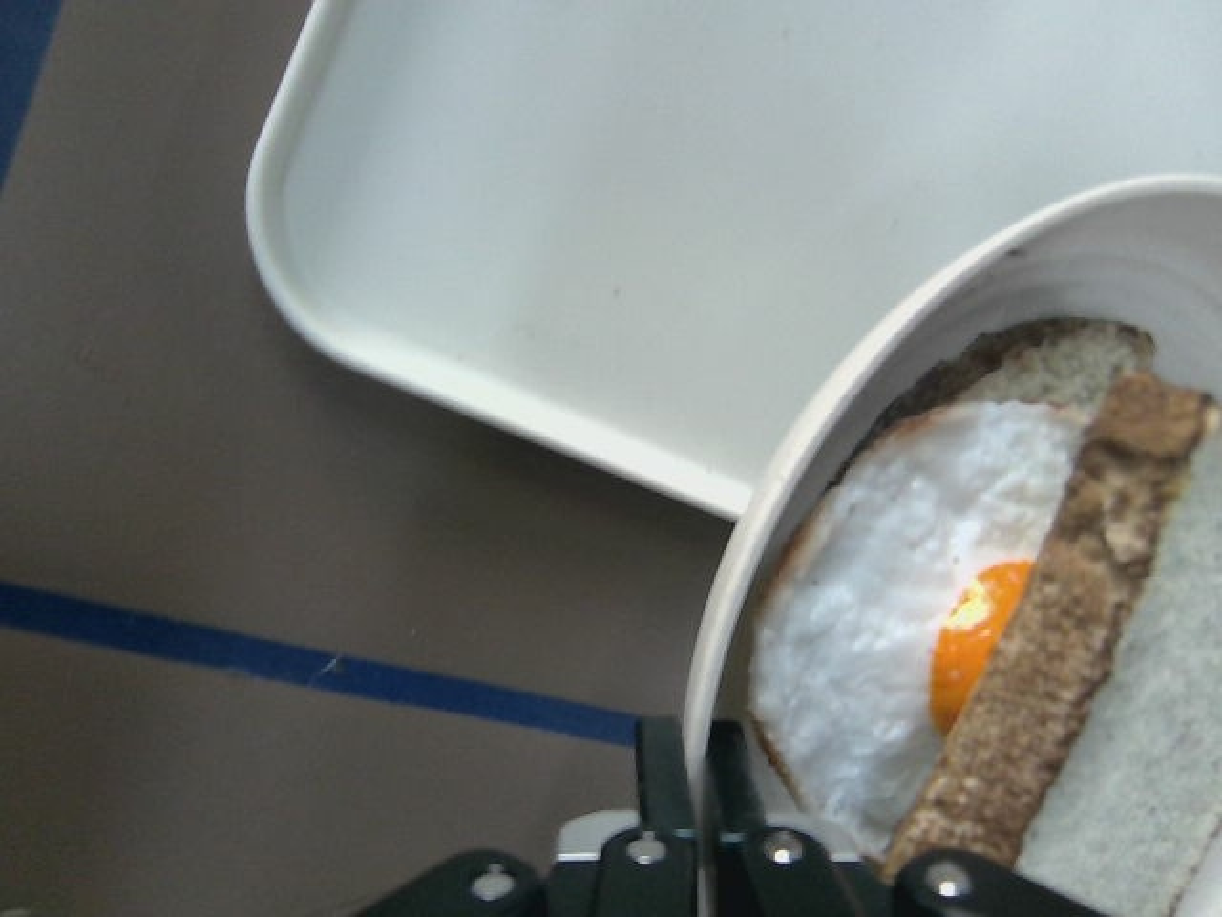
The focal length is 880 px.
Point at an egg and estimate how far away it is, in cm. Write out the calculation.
Position in the image: (892, 597)
Endpoints: (792, 788), (993, 404)
Apparent size = sqrt((993 - 792)^2 + (788 - 404)^2) = 433 px
True size: about 7.9 cm
Distance = focal length * true size / apparent size = 880 * 7.9 / 433 = 16.1 cm
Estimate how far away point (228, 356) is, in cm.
19.4
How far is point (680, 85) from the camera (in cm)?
21.5
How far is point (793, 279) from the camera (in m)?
0.238
